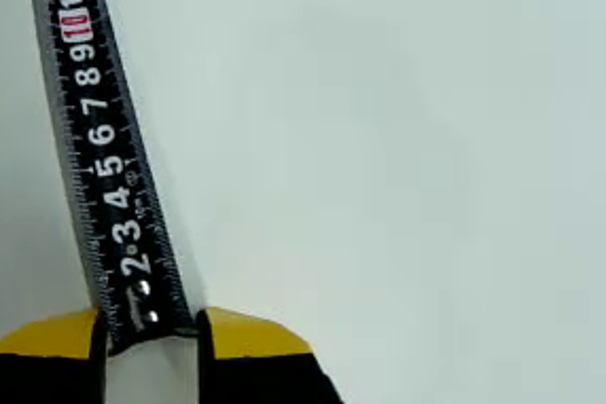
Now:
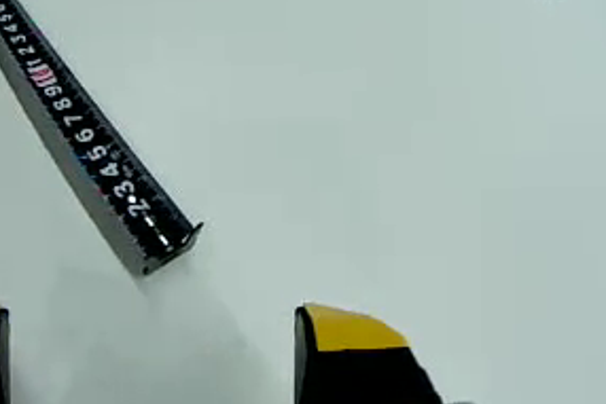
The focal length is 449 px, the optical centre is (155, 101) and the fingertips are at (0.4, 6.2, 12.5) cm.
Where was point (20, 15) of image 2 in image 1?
out of view
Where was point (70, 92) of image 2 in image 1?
[104, 62]
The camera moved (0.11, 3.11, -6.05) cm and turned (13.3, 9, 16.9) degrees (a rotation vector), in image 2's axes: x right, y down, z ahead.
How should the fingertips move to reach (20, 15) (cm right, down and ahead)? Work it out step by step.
Same point in image 1: out of view, so can't triangulate
Depth ≈ 23.5 cm
Right of the camera ≈ -7.4 cm
Down from the camera ≈ -4.7 cm
Offset = (right, down, depth) - fingertips = (-7.4, -4.7, 23.5) - (0.4, 6.2, 12.5) = (-7.8, -10.9, 11.0) cm
If I closed now, would that point be between the fingertips? no
